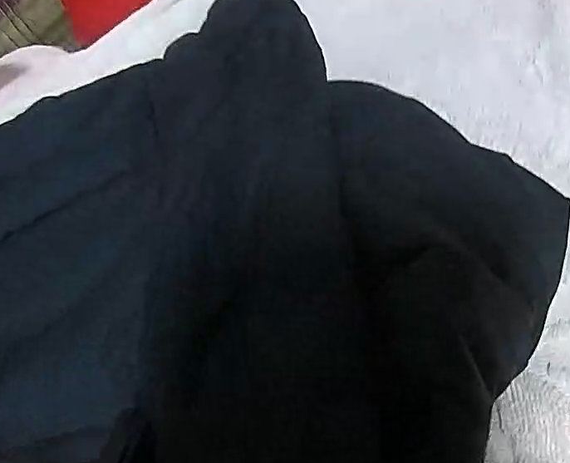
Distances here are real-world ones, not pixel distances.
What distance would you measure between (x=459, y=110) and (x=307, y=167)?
92 mm

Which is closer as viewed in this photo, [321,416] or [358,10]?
[321,416]

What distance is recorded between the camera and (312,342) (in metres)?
0.109

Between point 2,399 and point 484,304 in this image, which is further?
point 2,399

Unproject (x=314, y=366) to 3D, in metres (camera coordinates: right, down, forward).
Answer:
(0.006, 0.028, 0.104)

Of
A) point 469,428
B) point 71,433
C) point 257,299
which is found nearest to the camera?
point 469,428

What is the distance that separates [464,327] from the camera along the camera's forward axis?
107 mm

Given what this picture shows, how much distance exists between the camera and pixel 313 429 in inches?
3.73

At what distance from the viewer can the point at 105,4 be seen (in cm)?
56.6

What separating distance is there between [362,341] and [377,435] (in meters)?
0.022

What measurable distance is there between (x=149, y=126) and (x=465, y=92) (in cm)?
12.9

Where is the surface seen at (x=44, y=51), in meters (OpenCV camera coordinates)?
(-0.281, -0.221, 0.536)

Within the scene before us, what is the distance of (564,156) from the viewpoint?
160mm

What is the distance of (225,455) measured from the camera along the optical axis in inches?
3.70

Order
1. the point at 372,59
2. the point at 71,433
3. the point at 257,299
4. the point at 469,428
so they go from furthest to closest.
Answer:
the point at 372,59 > the point at 71,433 > the point at 257,299 > the point at 469,428

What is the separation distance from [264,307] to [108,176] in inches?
4.07

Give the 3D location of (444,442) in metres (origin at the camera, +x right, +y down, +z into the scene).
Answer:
(0.031, 0.040, 0.089)

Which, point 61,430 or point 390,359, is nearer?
point 390,359

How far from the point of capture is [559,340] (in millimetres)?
132

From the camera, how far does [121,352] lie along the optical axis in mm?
145

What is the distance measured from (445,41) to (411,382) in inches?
7.24

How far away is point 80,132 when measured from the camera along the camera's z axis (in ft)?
0.653
